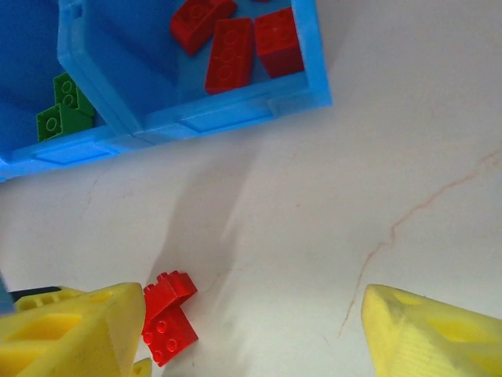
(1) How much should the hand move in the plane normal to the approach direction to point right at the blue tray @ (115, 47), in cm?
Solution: The alignment correction needed for the blue tray @ (115, 47) in the tool frame is 10cm to the left and 6cm up.
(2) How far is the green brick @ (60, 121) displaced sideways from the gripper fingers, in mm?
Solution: The left/right gap between the gripper fingers and the green brick @ (60, 121) measures 183mm to the left.
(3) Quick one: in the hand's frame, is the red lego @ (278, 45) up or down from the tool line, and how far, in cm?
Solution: The gripper's vertical error to the red lego @ (278, 45), expressed in its own frame, is 6cm up.
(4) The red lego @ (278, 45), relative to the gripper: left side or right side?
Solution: The red lego @ (278, 45) lies to the gripper's right.
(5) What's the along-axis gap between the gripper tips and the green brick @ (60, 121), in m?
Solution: The gripper's remaining advance to be level with the green brick @ (60, 121) is 0.22m.
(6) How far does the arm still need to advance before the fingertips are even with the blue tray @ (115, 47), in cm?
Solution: The approach depth from the fingertips to the blue tray @ (115, 47) is about 17cm.
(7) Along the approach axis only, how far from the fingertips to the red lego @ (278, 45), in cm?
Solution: To be level with the red lego @ (278, 45), the gripper must still advance 18cm.
